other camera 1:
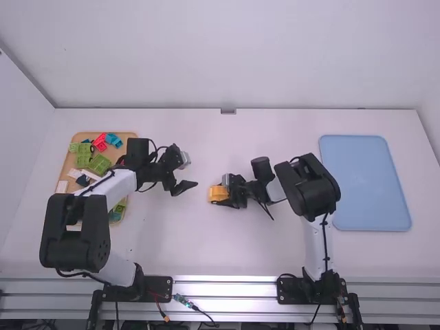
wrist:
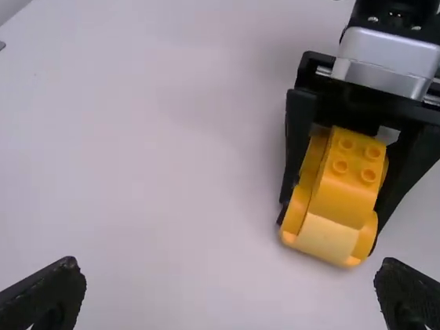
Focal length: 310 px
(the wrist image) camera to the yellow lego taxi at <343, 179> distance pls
From the lens, the yellow lego taxi at <343, 179> is about 17.7 centimeters away.
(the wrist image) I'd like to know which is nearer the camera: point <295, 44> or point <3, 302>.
Looking at point <295, 44> and point <3, 302>, the camera sits closer to point <3, 302>.
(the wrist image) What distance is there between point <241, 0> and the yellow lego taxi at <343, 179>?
The 3D distance between point <241, 0> and the yellow lego taxi at <343, 179> comes to 27.9 centimeters.
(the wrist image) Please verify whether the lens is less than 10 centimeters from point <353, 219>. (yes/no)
no
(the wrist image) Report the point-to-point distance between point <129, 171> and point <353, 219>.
The estimated distance from point <353, 219> to point <129, 171> is 16.9 centimeters.
